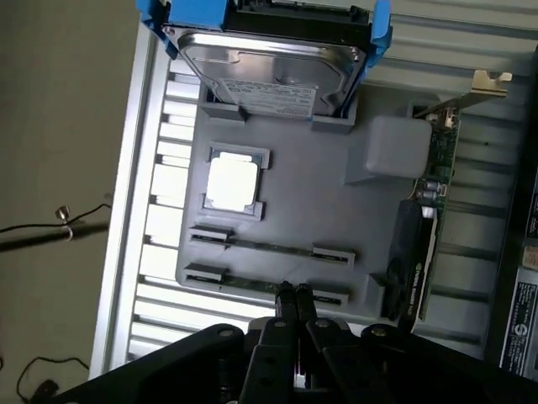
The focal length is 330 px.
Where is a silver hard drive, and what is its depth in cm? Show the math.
Position in the image: (270, 76)
Opposite edges: (191, 67), (354, 85)
Size in the image = sqrt((354 - 191)**2 + (85 - 67)**2) = 164 px
Actual size ~ 9.7 cm
Depth = focal length * actual size / size in the image = 330 * 9.7 / 164 = 19.5 cm
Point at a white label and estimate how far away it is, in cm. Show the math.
Position in the image: (256, 97)
Opposite edges: (229, 94), (314, 103)
Size in the image = sqrt((314 - 229)**2 + (103 - 94)**2) = 85 px
Actual size ~ 6.1 cm
Depth = focal length * actual size / size in the image = 330 * 6.1 / 85 = 23.7 cm
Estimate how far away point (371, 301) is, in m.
0.278
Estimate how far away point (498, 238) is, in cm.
29.6
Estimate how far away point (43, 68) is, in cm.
128.2
